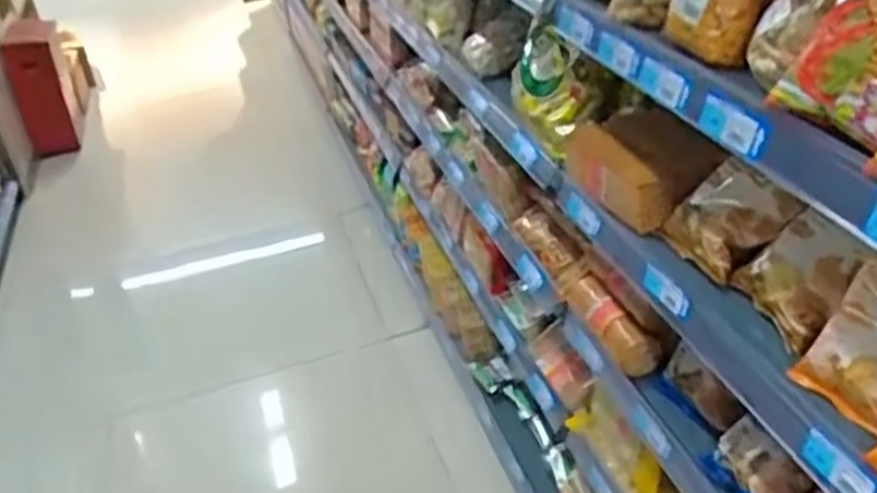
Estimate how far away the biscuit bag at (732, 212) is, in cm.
99.7
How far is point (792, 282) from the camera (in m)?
0.86
